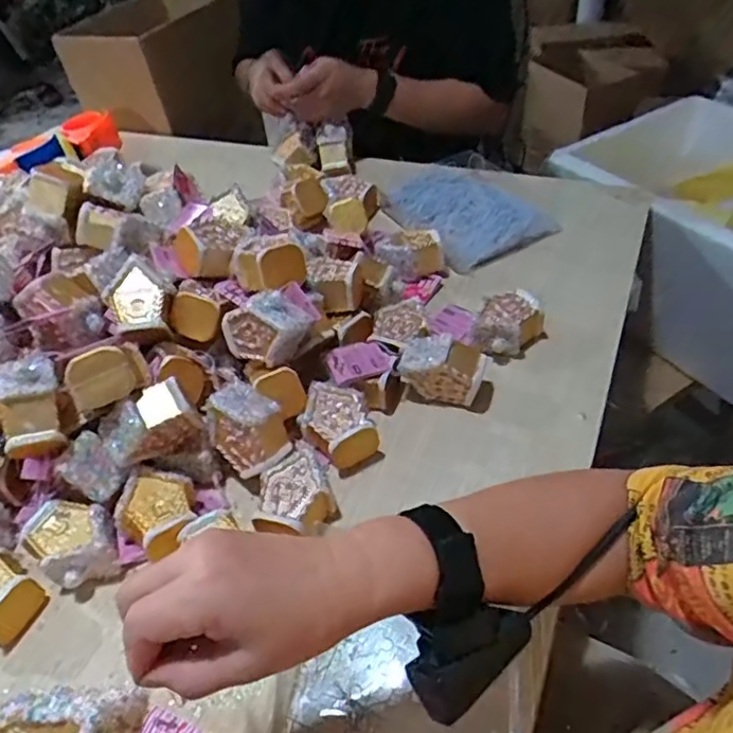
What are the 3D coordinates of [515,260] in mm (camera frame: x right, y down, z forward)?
(203, -146, 824)

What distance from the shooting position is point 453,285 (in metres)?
0.785

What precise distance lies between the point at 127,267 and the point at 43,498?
0.244m

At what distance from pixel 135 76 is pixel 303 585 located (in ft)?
3.787

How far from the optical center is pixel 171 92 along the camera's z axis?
120.1 cm

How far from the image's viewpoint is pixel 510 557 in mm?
357

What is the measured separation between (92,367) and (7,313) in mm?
162

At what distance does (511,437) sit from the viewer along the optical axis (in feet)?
2.003

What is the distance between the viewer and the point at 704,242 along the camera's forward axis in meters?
0.803

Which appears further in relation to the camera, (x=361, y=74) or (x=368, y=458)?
(x=361, y=74)

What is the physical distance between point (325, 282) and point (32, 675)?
1.465 ft

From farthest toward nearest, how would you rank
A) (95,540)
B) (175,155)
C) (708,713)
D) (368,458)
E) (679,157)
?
(679,157) → (175,155) → (368,458) → (95,540) → (708,713)

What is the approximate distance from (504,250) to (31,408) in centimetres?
60.0

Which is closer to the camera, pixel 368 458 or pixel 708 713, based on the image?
pixel 708 713

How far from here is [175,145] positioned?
1.063m

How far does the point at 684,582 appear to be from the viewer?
1.079 feet

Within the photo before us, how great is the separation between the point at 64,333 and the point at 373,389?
0.314 meters

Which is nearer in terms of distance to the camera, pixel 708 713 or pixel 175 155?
pixel 708 713

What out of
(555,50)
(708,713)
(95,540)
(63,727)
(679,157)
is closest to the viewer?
(63,727)

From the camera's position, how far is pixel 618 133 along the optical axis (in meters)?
1.143

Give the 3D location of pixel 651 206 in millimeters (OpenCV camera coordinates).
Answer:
(405, -228, 855)

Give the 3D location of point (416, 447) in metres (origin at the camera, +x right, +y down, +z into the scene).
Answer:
(0.052, 0.083, 0.620)

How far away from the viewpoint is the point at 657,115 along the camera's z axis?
1.179 metres
